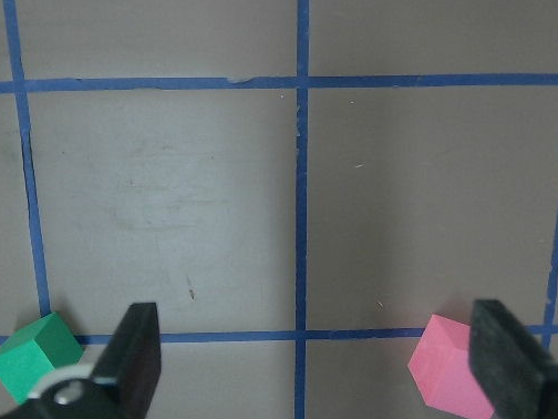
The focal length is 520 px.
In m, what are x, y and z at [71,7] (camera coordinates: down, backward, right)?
(-0.165, -0.414, -0.169)

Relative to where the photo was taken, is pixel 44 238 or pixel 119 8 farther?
pixel 44 238

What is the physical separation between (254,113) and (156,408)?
11.98 inches

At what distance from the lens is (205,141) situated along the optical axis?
0.447 m

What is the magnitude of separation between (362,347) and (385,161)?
0.182 m

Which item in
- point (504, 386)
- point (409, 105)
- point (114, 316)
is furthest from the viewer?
point (114, 316)

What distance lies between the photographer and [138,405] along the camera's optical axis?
0.124m

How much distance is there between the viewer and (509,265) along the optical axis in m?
0.486

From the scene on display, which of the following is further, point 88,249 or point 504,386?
point 88,249

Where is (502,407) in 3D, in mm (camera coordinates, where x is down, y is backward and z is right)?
(47, -126, 53)

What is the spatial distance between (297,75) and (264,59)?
0.031 m

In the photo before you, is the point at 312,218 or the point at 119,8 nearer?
the point at 119,8

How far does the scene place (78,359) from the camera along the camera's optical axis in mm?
487

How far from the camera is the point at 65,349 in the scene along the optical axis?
474mm

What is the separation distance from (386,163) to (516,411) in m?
0.352

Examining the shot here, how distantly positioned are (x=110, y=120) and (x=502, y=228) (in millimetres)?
363

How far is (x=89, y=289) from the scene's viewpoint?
48.2 cm

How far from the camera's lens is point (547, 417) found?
90 millimetres

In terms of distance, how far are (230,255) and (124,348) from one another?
1.173 feet

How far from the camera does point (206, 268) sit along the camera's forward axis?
479 millimetres

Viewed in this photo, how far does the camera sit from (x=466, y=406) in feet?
1.495

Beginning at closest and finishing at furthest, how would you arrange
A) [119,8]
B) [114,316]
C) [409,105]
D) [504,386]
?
[504,386]
[119,8]
[409,105]
[114,316]

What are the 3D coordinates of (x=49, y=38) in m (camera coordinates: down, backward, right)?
(-0.141, -0.420, -0.190)
